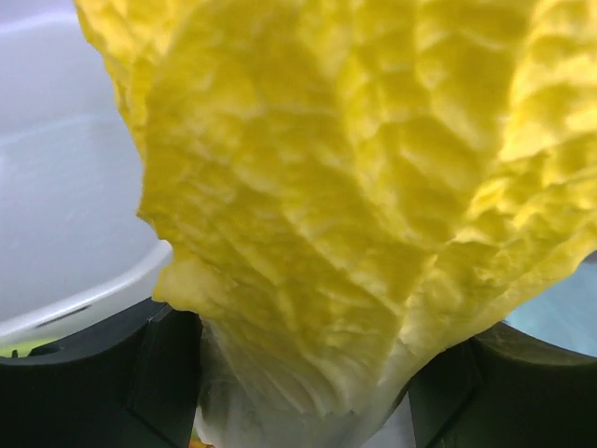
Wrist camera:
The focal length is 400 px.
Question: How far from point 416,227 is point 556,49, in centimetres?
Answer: 2.8

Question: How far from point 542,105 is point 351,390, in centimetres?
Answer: 6.0

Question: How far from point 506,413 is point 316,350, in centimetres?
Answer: 3.3

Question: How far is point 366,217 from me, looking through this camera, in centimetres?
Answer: 6.0

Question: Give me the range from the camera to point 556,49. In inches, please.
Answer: 1.9

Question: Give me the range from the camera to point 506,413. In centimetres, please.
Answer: 6.1

